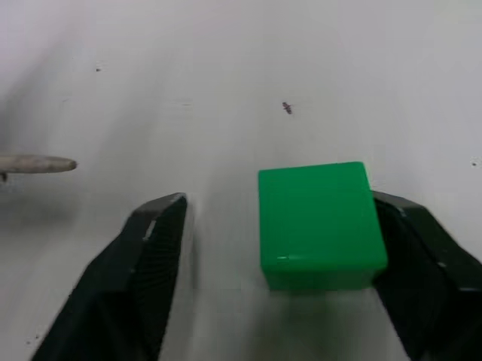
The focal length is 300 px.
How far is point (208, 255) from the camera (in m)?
0.099
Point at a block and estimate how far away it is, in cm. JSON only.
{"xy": [321, 242], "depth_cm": 7.2}
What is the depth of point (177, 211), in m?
0.087
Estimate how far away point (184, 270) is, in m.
0.097
